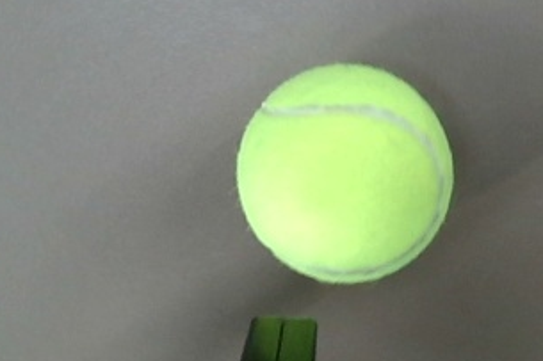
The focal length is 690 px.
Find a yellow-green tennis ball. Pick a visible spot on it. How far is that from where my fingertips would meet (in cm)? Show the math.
Where the fingertips would meet: pixel (280, 357), depth ≈ 16.4 cm
Yellow-green tennis ball: pixel (344, 164), depth ≈ 18.8 cm
Ahead = object depth - fingertip depth = 18.8 - 16.4 = 2.4 cm
Right of the fingertips ≈ 1.6 cm
Down from the fingertips ≈ -4.4 cm
Straight-line distance = √(ahead² + right² + down²) = √(2.4² + 1.6² + (-4.4)²) = 5.3 cm
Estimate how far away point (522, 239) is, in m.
0.241
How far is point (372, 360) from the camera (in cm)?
24.7
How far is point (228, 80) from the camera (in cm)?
23.7
